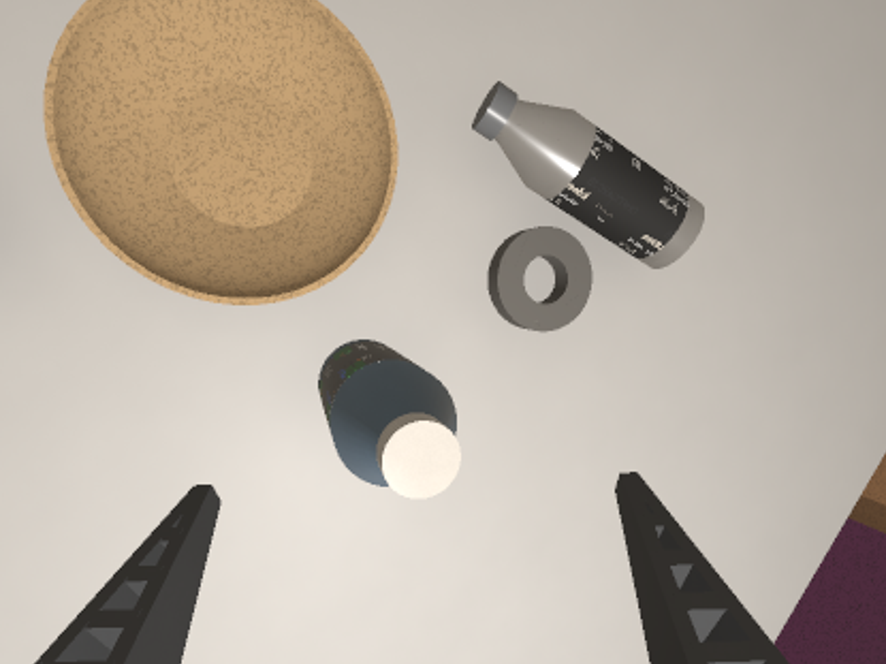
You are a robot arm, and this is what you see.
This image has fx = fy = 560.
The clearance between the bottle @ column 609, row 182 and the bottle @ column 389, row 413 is 13.2 cm.
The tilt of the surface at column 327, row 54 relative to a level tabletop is 48°.
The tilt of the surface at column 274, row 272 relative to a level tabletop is 43°.
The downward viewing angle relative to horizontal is 74°.
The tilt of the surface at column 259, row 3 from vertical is 39°.
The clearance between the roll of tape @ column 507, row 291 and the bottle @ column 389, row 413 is 7.3 cm.
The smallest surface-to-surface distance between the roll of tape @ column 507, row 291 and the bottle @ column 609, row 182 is 1.0 cm.
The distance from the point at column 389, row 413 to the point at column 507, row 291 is 16.4 cm.
